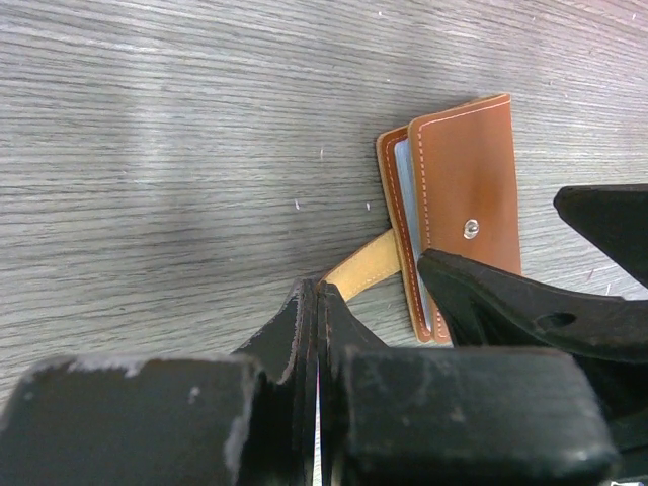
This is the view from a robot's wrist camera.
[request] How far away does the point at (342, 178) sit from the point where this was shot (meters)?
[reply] Around 0.163 m.
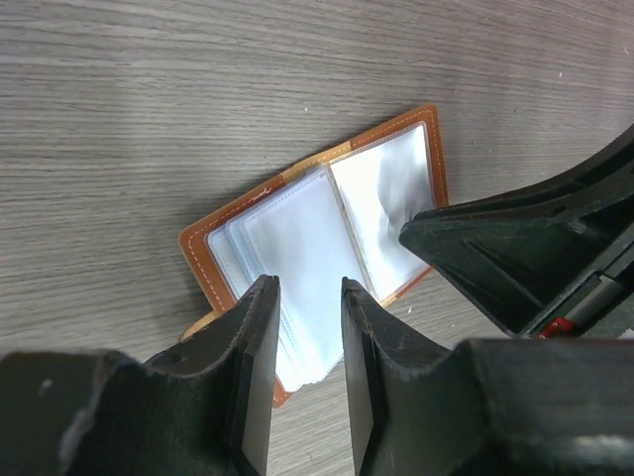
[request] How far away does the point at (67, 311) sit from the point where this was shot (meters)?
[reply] Around 0.157 m.
